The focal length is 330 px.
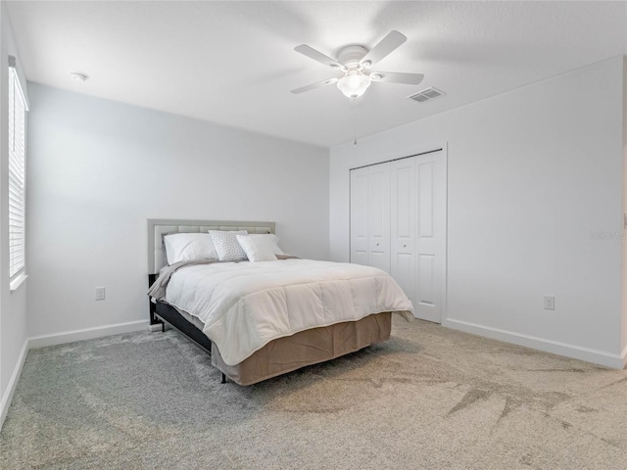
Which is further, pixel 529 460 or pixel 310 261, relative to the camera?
pixel 310 261

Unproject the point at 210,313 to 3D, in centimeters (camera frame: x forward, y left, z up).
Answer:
(220, 68, -52)

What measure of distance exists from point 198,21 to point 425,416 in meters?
2.73

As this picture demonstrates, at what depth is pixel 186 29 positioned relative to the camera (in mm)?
2199

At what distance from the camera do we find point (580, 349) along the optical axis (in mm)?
2744

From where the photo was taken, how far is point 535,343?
3.00 m

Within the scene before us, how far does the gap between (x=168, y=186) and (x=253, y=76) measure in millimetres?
1648

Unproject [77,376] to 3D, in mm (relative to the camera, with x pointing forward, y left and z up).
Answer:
(2400, 1688, -1014)

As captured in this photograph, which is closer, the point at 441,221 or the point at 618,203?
the point at 618,203

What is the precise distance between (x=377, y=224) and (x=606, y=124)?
254cm

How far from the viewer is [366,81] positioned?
246 centimetres

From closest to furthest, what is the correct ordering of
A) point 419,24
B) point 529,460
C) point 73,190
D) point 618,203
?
point 529,460 → point 419,24 → point 618,203 → point 73,190

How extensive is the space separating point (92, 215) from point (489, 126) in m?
4.03

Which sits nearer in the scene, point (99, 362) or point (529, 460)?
point (529, 460)

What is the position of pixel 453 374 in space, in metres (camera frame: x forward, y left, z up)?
(2.43, -1.01, -1.01)

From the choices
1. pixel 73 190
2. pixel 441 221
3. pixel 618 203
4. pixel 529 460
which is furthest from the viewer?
pixel 441 221

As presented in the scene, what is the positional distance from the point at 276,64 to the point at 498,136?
87.6 inches

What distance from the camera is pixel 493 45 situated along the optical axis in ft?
7.82

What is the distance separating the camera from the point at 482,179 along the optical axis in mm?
3408

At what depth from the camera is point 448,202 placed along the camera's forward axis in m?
3.71

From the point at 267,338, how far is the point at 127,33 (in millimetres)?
2200

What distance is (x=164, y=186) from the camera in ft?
12.3

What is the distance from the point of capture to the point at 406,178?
165 inches
